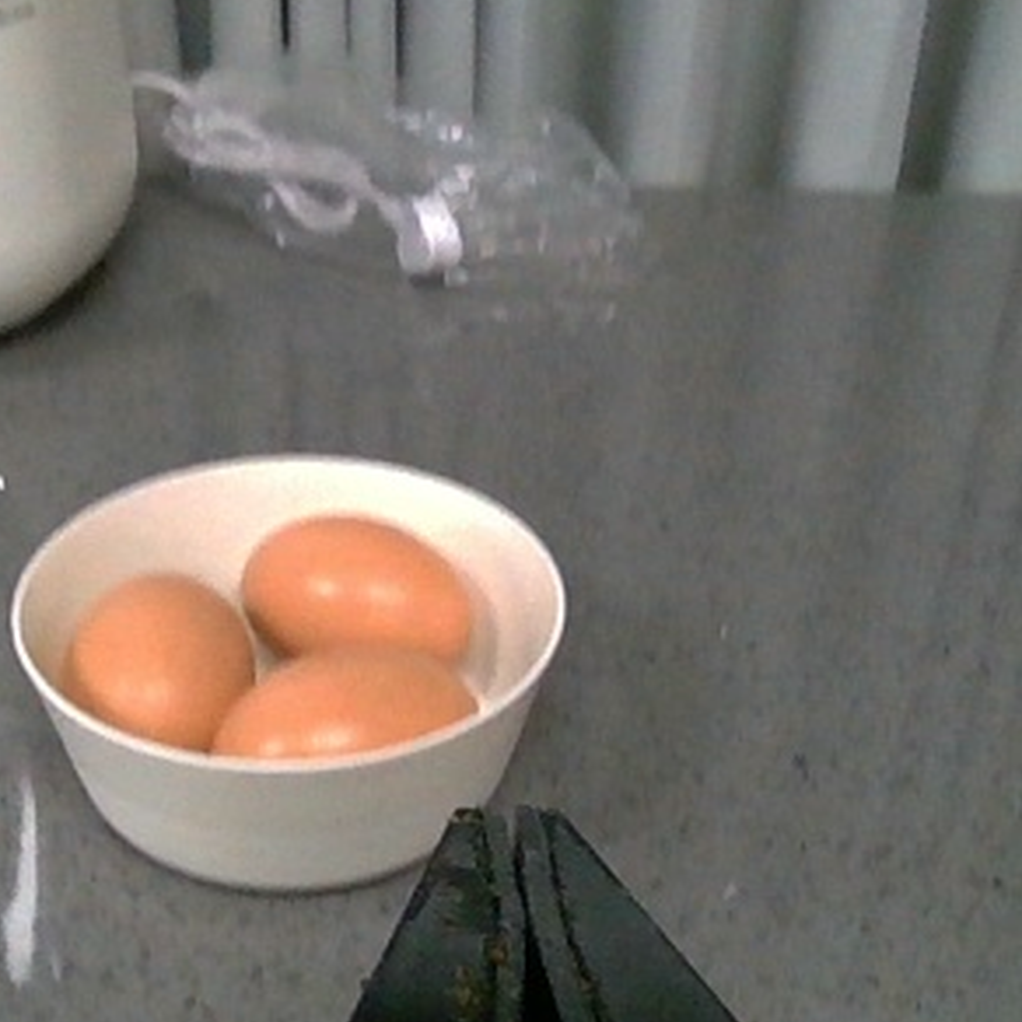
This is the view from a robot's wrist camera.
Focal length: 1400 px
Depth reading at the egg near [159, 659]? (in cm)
29.5 centimeters
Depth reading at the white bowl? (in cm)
26.8 centimeters
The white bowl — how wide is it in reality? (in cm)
11.0 centimeters
